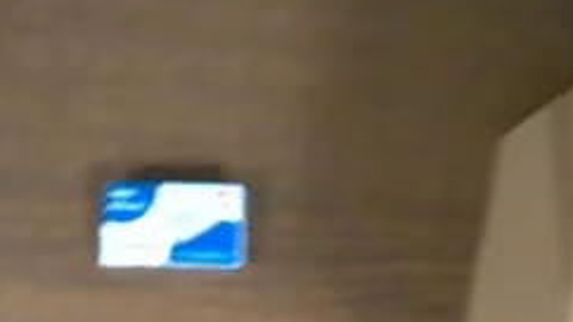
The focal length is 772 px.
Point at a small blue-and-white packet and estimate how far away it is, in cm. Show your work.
Position in the image: (171, 226)
Endpoints: (100, 224), (247, 224)
Size in the image = 247 - 100 = 147 px
True size: about 5.5 cm
Distance from the camera = focal length * true size / size in the image = 772 * 5.5 / 147 = 28.9 cm
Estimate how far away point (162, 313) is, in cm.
30.2
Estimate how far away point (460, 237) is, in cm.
30.5
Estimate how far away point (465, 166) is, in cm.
30.9
